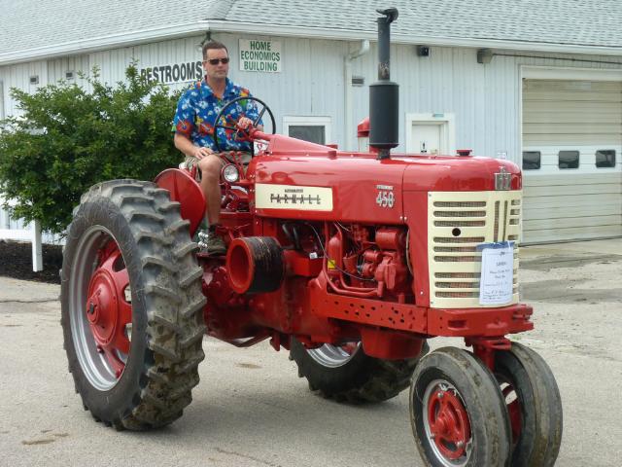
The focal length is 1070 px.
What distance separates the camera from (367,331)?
5895 millimetres

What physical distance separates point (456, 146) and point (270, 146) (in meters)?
10.2

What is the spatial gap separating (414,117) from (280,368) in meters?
8.42

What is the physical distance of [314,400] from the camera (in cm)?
728

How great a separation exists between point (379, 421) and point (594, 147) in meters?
13.2

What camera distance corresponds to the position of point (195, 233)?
703 cm

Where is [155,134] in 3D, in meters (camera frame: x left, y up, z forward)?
(1.86, 1.18, 12.84)

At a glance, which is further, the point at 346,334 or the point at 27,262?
the point at 27,262

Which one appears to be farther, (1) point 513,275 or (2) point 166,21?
(2) point 166,21

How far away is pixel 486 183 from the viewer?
17.2 ft

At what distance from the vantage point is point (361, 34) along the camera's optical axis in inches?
590

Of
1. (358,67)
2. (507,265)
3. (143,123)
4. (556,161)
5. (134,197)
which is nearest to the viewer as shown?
(507,265)

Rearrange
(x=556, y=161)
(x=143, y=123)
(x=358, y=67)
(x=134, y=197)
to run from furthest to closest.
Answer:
(x=556, y=161) > (x=358, y=67) > (x=143, y=123) > (x=134, y=197)

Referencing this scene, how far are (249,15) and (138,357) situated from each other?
28.7ft

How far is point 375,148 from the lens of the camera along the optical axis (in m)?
5.84

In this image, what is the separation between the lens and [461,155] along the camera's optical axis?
563 cm

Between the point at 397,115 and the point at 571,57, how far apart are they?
512 inches

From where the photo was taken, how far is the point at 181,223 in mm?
6199

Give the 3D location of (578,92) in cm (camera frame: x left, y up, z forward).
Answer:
(-460, 241, 1838)

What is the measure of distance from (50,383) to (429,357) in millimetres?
3407

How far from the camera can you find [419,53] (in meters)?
16.0

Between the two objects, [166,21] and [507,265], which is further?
[166,21]

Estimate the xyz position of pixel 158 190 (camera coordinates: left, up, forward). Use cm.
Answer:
(92, 26, 645)
